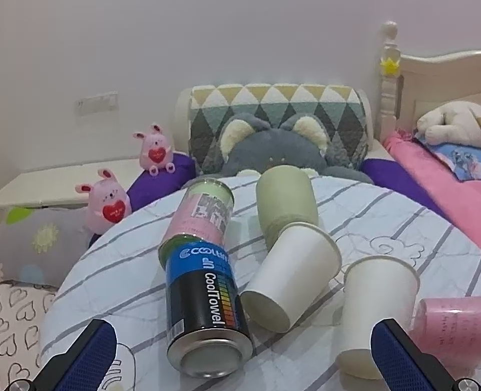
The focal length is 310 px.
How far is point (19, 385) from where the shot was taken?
0.186 feet

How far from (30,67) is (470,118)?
77.57 inches

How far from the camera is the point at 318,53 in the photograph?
1122 millimetres

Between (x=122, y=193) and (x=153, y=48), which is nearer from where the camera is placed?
(x=122, y=193)

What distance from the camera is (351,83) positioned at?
1.165 m

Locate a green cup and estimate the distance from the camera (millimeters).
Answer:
(285,201), 351 millimeters

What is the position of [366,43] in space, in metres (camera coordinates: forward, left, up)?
(1.077, -0.503, 0.631)

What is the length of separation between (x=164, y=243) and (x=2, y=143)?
1724mm

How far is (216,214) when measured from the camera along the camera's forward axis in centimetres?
33.8

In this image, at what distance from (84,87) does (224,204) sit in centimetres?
123.3

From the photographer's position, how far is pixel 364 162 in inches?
39.79

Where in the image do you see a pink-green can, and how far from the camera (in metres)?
(203, 214), 0.326 metres

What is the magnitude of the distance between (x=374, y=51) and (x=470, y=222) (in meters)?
0.794

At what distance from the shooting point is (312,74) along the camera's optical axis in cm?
116.3

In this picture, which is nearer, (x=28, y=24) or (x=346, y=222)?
(x=346, y=222)

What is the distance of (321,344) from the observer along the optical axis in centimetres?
23.8

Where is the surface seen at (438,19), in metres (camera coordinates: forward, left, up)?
(0.972, -0.833, 0.788)

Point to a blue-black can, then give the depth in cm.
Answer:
(205, 303), 21.2 cm

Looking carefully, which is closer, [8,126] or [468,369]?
[468,369]

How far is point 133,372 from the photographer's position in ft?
0.705
